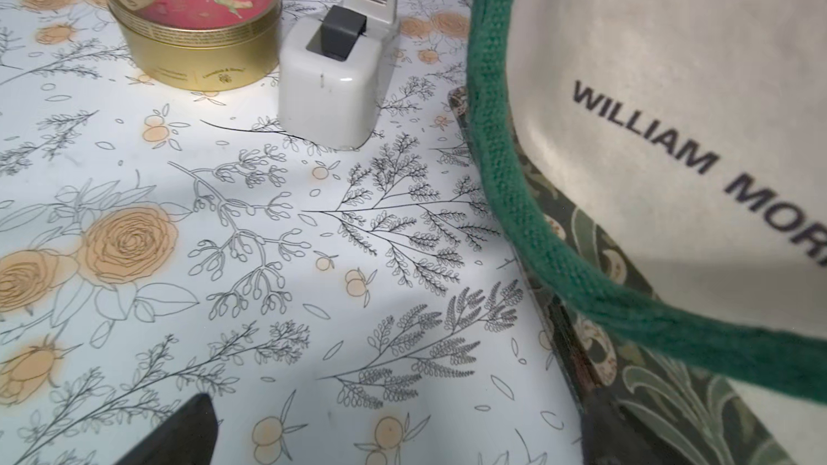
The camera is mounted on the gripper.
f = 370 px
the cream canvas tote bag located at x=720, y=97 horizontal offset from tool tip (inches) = 2.8 right
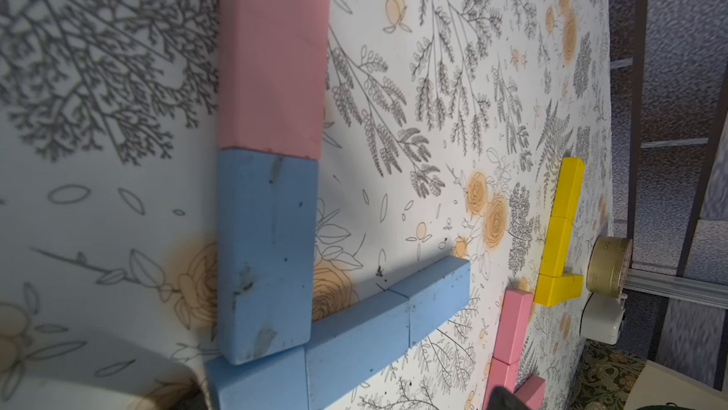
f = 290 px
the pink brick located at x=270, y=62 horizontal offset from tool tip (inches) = 0.8 left
